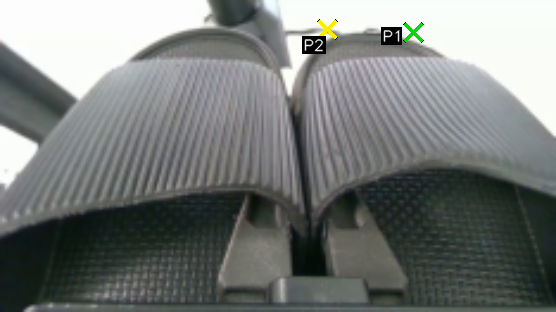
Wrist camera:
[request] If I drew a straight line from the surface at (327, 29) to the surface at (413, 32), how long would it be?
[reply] 22.5 cm
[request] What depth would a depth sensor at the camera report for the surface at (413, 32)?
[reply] 73.0 cm
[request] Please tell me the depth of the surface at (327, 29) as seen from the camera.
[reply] 79.1 cm
